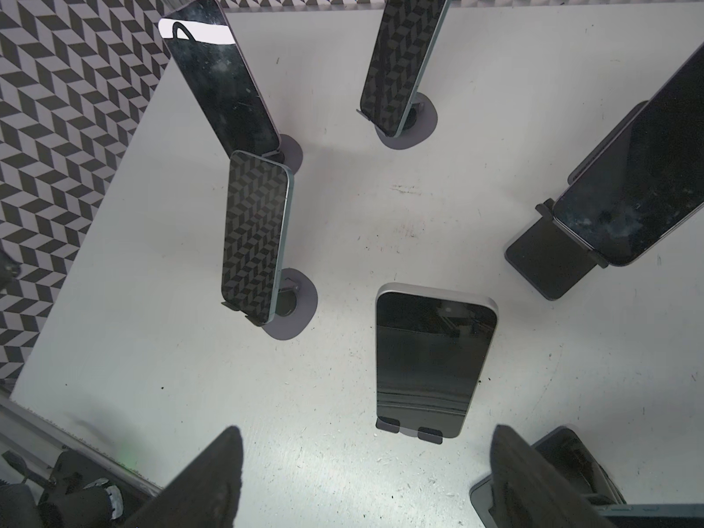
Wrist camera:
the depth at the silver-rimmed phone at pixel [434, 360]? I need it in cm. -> 19.2
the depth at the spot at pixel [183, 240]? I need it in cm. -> 45.0
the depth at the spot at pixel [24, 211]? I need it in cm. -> 45.5
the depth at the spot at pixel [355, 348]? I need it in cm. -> 34.5
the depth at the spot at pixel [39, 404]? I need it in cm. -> 43.4
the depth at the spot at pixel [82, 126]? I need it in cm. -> 50.2
